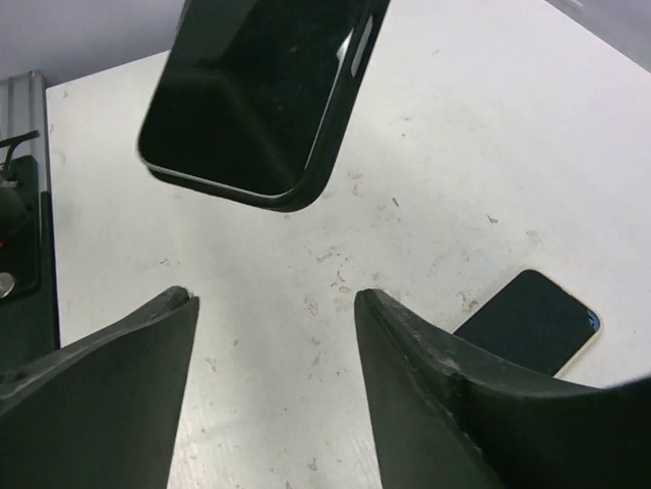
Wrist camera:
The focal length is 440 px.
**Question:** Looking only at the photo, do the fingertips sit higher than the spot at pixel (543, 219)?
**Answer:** no

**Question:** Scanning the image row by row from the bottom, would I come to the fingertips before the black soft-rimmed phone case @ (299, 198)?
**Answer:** yes

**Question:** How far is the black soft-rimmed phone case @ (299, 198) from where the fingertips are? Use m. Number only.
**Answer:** 0.039

